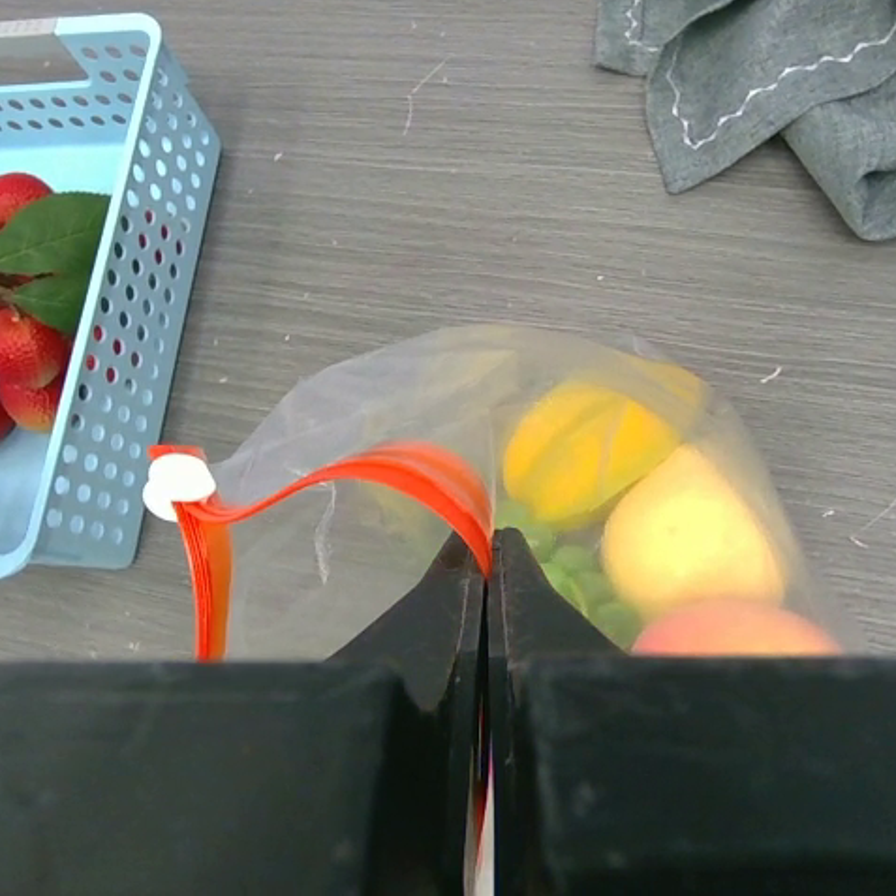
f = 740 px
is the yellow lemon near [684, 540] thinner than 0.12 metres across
yes
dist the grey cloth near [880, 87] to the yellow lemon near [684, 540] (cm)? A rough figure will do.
approx 27 centimetres
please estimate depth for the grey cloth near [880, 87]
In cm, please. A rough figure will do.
It's about 37 centimetres away.
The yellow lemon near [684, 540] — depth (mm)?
About 278 millimetres from the camera.
